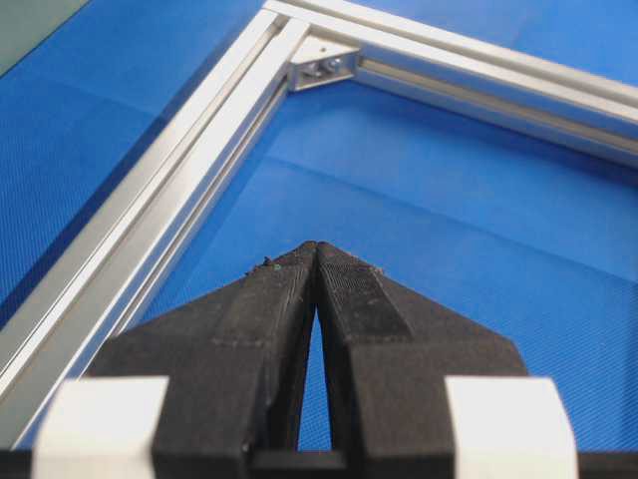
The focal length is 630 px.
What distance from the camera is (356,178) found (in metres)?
0.313

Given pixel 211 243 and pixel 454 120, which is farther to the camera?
pixel 454 120

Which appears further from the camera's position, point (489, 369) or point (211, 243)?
point (211, 243)

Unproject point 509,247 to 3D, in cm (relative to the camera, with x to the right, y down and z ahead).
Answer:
(9.4, 0.6, 29.4)

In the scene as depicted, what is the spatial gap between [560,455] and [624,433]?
0.696ft

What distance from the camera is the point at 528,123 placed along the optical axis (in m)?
0.335

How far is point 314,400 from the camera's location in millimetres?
236

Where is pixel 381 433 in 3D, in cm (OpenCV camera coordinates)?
(0.7, 1.9, 6.1)

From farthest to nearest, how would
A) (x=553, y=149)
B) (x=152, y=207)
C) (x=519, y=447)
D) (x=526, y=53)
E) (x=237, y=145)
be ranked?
(x=526, y=53) > (x=553, y=149) > (x=237, y=145) > (x=152, y=207) > (x=519, y=447)

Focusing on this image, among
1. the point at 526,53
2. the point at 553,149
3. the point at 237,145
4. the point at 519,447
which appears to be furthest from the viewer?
the point at 526,53

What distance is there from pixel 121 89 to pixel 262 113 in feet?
0.257

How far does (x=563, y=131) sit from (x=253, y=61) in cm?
16.7

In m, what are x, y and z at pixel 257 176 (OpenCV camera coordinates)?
(-0.024, -0.029, 0.308)

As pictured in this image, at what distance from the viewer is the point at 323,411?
234 mm

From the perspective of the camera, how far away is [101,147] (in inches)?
12.22

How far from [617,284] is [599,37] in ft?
0.680

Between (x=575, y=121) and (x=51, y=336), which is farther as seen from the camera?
(x=575, y=121)

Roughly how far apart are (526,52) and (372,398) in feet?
1.249

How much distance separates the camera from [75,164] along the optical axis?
0.302 m

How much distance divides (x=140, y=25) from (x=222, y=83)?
0.098 metres

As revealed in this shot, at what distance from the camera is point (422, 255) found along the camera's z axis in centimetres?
28.6

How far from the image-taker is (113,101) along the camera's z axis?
0.332 meters

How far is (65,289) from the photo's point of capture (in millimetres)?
229
